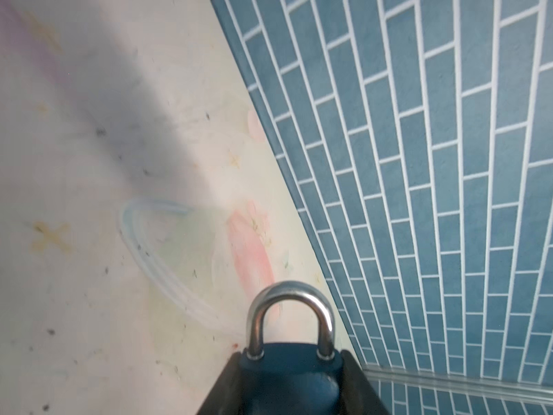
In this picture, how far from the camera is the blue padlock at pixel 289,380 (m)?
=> about 0.075 m
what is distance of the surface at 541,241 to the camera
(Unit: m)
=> about 0.382 m
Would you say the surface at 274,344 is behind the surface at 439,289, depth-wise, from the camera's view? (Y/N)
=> N
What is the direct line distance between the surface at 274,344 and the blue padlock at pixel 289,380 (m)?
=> about 0.014 m
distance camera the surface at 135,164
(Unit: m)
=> about 0.222 m
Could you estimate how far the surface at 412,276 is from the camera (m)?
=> about 0.520 m
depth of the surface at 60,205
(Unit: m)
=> about 0.170 m
